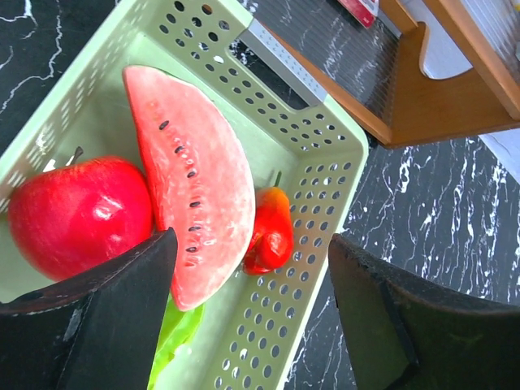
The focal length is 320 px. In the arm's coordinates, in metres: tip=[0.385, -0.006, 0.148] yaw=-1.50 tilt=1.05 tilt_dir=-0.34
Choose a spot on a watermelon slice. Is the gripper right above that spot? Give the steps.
Watermelon slice: pixel (191, 171)
Where the gripper would land: (194, 231)
Offset right in the image ≈ -0.002 m
Offset up in the image ≈ 0.037 m
Image right, in the arm's axes = (cos(yaw), sin(yaw)) = (cos(-1.50), sin(-1.50)) = (0.071, -0.997)
Image up, in the arm's axes = (-sin(yaw), cos(yaw)) = (0.997, 0.071)
Move = offset right × image right + offset up × image up = -0.002 × (0.071, -0.997) + 0.037 × (0.997, 0.071) = (0.037, 0.005) m
Target = tip + move = (0.385, -0.006) + (0.037, 0.005) = (0.422, -0.001) m
Distance to move = √(0.037² + 0.005²) = 0.037 m
Lined up (within 0.02 m)? 0.037 ≥ 0.02, so no
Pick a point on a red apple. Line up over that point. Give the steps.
Red apple: pixel (78, 215)
Where the gripper would land: (194, 231)
Offset right in the image ≈ -0.066 m
Offset up in the image ≈ 0.010 m
Image right, in the arm's axes = (cos(yaw), sin(yaw)) = (cos(-1.50), sin(-1.50)) = (0.071, -0.997)
Image up, in the arm's axes = (-sin(yaw), cos(yaw)) = (0.997, 0.071)
Move = offset right × image right + offset up × image up = -0.066 × (0.071, -0.997) + 0.010 × (0.997, 0.071) = (0.005, 0.067) m
Target = tip + move = (0.385, -0.006) + (0.005, 0.067) = (0.390, 0.061) m
Distance to move = √(0.005² + 0.067²) = 0.067 m
Already lined up (within 0.02 m)? 0.067 ≥ 0.02, so no
